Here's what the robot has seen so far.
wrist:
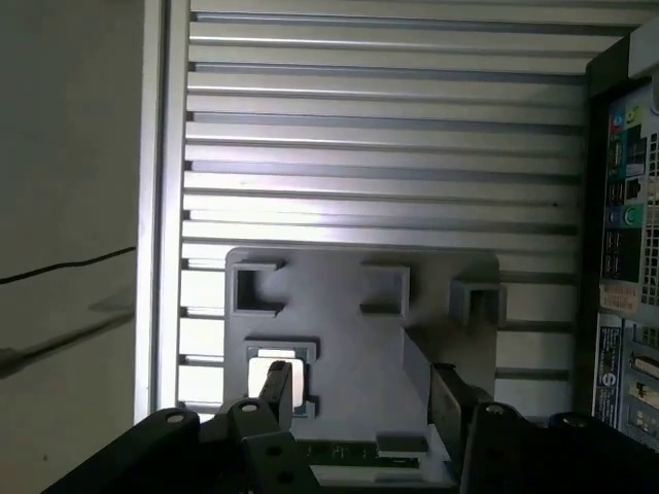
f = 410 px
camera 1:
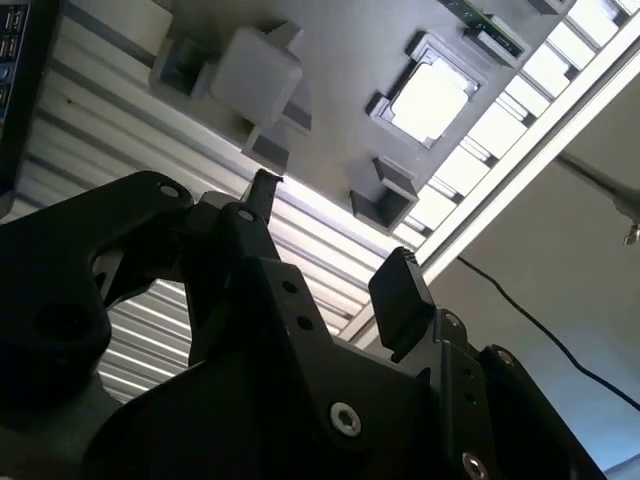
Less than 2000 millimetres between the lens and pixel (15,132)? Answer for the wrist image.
Yes
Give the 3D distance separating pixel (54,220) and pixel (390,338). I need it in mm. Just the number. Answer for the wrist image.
1184
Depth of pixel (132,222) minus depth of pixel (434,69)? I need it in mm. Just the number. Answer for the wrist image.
822
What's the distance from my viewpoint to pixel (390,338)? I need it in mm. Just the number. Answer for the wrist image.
324
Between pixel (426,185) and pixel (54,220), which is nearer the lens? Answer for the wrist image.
pixel (426,185)
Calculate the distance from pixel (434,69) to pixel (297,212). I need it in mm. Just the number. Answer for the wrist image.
157
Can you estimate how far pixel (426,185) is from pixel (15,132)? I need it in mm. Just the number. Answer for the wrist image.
1306
